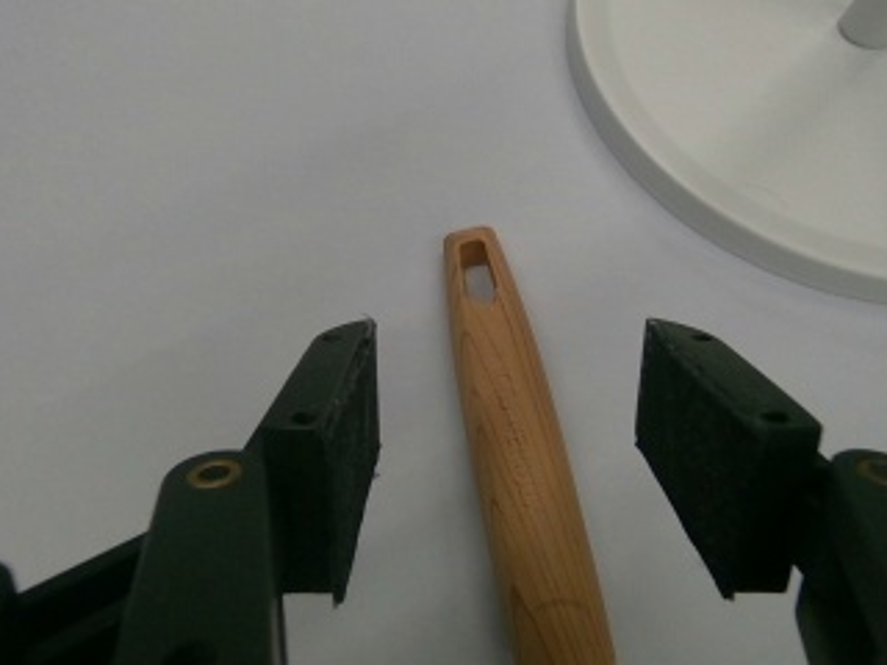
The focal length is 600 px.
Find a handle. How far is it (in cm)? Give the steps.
Position in the image: (525, 472)
Edge pixels: (473, 462), (562, 441)
Apparent span = sqrt((562 - 473)^2 + (462 - 441)^2) = 91 px
Physical span ≈ 2.2 cm
Distance = focal length * physical span / apparent span = 600 * 2.2 / 91 = 14.5 cm
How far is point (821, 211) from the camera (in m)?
0.185
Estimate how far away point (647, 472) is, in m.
0.159
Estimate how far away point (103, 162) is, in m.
0.198
